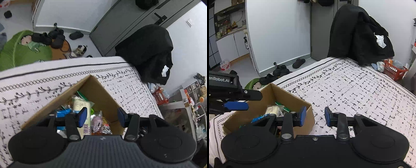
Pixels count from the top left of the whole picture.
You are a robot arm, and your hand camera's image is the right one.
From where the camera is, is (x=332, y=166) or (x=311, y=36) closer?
(x=332, y=166)

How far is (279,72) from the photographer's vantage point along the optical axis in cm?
122.2

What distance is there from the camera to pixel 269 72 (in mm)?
1303

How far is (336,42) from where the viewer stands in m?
0.532

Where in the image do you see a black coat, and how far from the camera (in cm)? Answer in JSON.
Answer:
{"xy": [357, 33], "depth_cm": 44.0}

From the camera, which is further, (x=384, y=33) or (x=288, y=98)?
(x=384, y=33)

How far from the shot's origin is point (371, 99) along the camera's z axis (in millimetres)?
326

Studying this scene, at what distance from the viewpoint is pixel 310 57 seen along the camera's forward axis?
67.50 inches

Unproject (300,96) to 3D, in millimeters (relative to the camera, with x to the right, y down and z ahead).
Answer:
(-57, 43, 360)

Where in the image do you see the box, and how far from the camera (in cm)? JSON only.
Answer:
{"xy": [289, 98], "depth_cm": 25.2}

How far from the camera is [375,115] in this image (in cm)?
26.9

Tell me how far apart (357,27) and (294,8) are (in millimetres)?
1118

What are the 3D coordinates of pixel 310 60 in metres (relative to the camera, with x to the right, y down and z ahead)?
(-0.074, -0.420, 1.626)

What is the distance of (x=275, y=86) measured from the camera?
0.869 feet

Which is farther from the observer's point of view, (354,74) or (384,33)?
(384,33)

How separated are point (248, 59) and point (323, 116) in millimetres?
2281

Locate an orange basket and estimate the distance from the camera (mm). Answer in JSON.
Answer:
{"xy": [393, 71], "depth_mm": 412}

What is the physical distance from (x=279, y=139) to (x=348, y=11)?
0.618m

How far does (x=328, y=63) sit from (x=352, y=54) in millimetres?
158

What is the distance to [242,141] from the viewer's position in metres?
0.039
